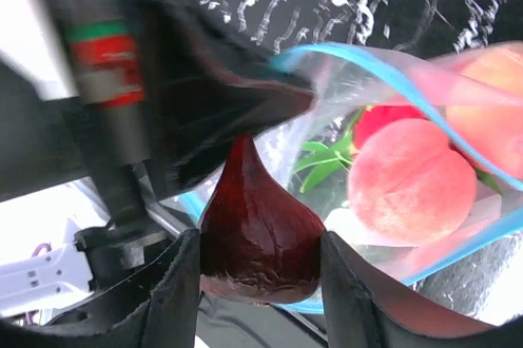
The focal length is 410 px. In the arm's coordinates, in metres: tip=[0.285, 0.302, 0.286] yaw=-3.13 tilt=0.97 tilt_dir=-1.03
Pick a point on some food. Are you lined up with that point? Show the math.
Food: pixel (260, 237)
Where the gripper would land if it went straight down: (261, 238)
Error right in the image ≈ 0.007 m
Error up in the image ≈ 0.003 m
Image right, in the arm's axes = (cos(yaw), sin(yaw)) = (cos(-3.13), sin(-3.13)) = (-1.000, -0.012)
Image up, in the arm's axes = (-sin(yaw), cos(yaw)) = (0.012, -1.000)
Move = error right * image right + error up * image up = 0.007 * (-1.000, -0.012) + 0.003 * (0.012, -1.000) = (-0.007, -0.003) m
Target = tip + move = (0.285, 0.302) + (-0.007, -0.003) = (0.278, 0.299) m
Distance to move = sqrt((-0.007)^2 + (-0.003)^2) = 0.008 m
Lined up (within 0.02 m)? 0.008 < 0.02, so yes
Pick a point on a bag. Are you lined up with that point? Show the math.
Bag: pixel (434, 158)
Where the gripper would land if it went straight down: (261, 238)
Error right in the image ≈ 0.027 m
Error up in the image ≈ 0.027 m
Image right, in the arm's axes = (cos(yaw), sin(yaw)) = (cos(-3.13), sin(-3.13)) = (-1.000, -0.012)
Image up, in the arm's axes = (-sin(yaw), cos(yaw)) = (0.012, -1.000)
Move = error right * image right + error up * image up = 0.027 * (-1.000, -0.012) + 0.027 * (0.012, -1.000) = (-0.027, -0.027) m
Target = tip + move = (0.285, 0.302) + (-0.027, -0.027) = (0.258, 0.275) m
Distance to move = sqrt((-0.027)^2 + (-0.027)^2) = 0.038 m
Lined up (within 0.02 m)? 0.038 >= 0.02, so no
